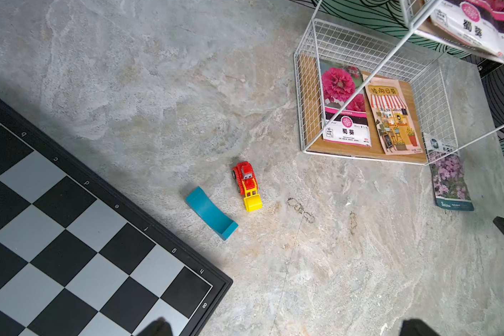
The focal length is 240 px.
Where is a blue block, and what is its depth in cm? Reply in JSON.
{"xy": [211, 214], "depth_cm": 34.1}
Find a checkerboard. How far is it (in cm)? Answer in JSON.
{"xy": [42, 219], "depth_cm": 25.2}
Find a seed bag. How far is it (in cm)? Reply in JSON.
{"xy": [449, 180], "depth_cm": 55.6}
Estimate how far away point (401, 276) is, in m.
0.449
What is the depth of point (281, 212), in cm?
40.0
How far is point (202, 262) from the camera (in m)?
0.299
